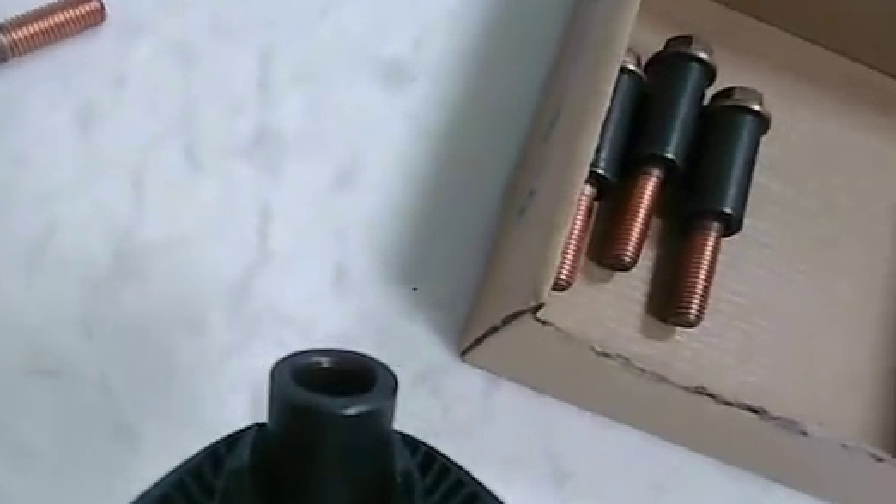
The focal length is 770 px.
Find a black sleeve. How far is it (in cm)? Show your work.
Position in the image: (328, 494)
Endpoints: (260, 468), (396, 486)
Span in pixels = √((396 - 260)² + (486 - 468)²) = 137 px
Physical span ≈ 2.2 cm
Distance = focal length × physical span / span in pixels = 770 × 2.2 / 137 = 12.4 cm
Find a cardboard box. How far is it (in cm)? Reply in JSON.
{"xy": [544, 203], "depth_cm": 18.2}
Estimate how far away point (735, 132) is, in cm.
22.2
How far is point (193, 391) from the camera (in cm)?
19.6
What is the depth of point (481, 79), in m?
0.24
